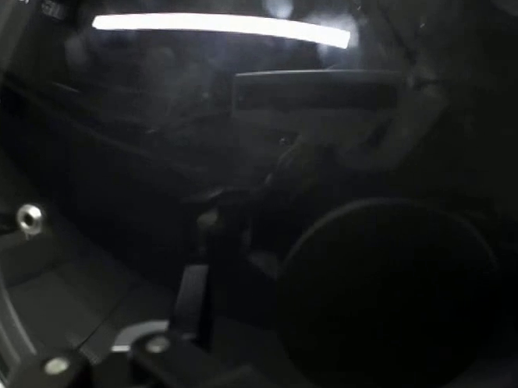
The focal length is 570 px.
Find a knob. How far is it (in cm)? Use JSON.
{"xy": [388, 298], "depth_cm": 14.7}
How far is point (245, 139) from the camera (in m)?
0.240
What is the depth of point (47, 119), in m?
0.227
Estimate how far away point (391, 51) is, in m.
0.227
